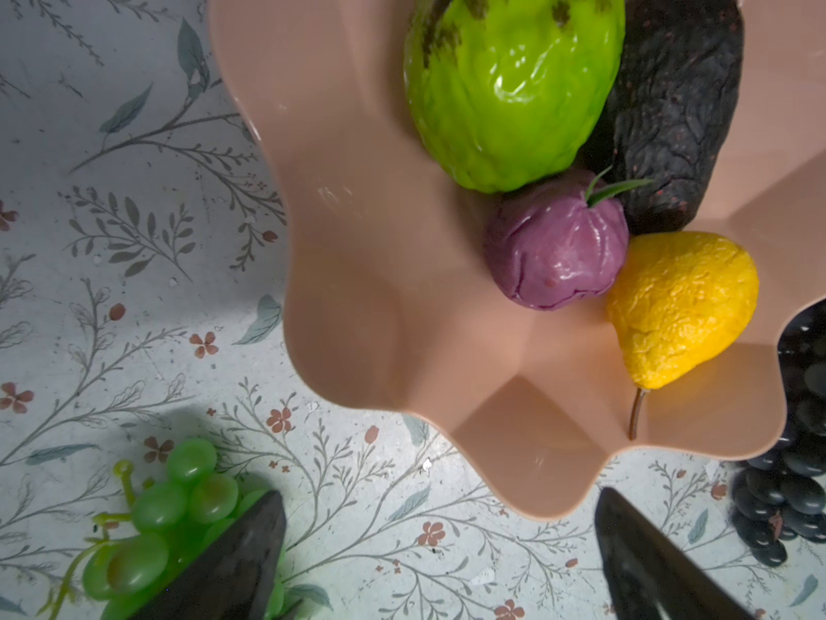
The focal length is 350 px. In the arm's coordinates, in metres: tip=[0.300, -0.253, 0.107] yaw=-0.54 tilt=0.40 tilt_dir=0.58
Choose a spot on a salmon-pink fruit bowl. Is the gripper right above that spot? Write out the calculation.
Salmon-pink fruit bowl: at (408, 337)
Going straight down, the gripper lands at: (406, 390)
Offset right in the picture: about -0.002 m
Offset up in the picture: about 0.035 m
Picture right, in the arm's axes = (cos(yaw), sin(yaw)) = (cos(-0.54), sin(-0.54)) = (0.858, -0.514)
Picture up, in the arm's axes = (-sin(yaw), cos(yaw)) = (0.514, 0.858)
Move = offset right * picture right + offset up * picture up = -0.002 * (0.858, -0.514) + 0.035 * (0.514, 0.858) = (0.016, 0.031) m
Goal = tip + move = (0.300, -0.253) + (0.016, 0.031) = (0.316, -0.222) m
Distance to move = sqrt(0.016^2 + 0.031^2) = 0.035 m
Lined up (within 0.02 m)? 0.035 >= 0.02, so no
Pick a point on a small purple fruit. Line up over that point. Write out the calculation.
Small purple fruit: at (556, 239)
Going straight down, the gripper lands at: (406, 390)
Offset right in the picture: about 0.051 m
Offset up in the picture: about 0.070 m
Picture right, in the arm's axes = (cos(yaw), sin(yaw)) = (cos(-0.54), sin(-0.54)) = (0.858, -0.514)
Picture up, in the arm's axes = (-sin(yaw), cos(yaw)) = (0.514, 0.858)
Move = offset right * picture right + offset up * picture up = 0.051 * (0.858, -0.514) + 0.070 * (0.514, 0.858) = (0.080, 0.034) m
Goal = tip + move = (0.300, -0.253) + (0.080, 0.034) = (0.380, -0.219) m
Distance to move = sqrt(0.080^2 + 0.034^2) = 0.087 m
Already lined up (within 0.02 m)? 0.087 >= 0.02, so no
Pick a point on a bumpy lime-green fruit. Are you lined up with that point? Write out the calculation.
Bumpy lime-green fruit: at (511, 67)
Going straight down, the gripper lands at: (406, 390)
Offset right in the picture: about 0.025 m
Offset up in the picture: about 0.114 m
Picture right, in the arm's axes = (cos(yaw), sin(yaw)) = (cos(-0.54), sin(-0.54)) = (0.858, -0.514)
Picture up, in the arm's axes = (-sin(yaw), cos(yaw)) = (0.514, 0.858)
Move = offset right * picture right + offset up * picture up = 0.025 * (0.858, -0.514) + 0.114 * (0.514, 0.858) = (0.080, 0.085) m
Goal = tip + move = (0.300, -0.253) + (0.080, 0.085) = (0.380, -0.168) m
Distance to move = sqrt(0.080^2 + 0.085^2) = 0.117 m
Lined up (within 0.02 m)? 0.117 >= 0.02, so no
